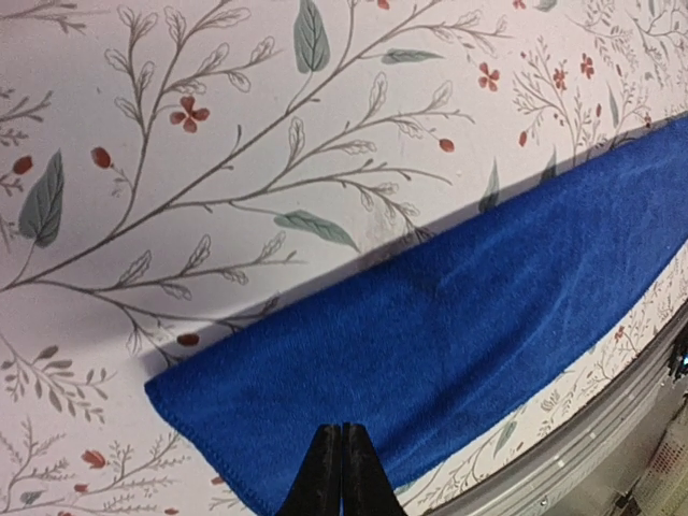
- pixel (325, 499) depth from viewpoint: 6.0 centimeters.
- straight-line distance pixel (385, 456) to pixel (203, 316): 11.3 centimeters.
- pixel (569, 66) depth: 16.3 centimeters.
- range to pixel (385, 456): 16.4 centimeters.
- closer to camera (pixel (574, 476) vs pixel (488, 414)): Pixel (488, 414).
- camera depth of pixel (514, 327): 18.0 centimeters.
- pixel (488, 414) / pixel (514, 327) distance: 5.6 centimeters.
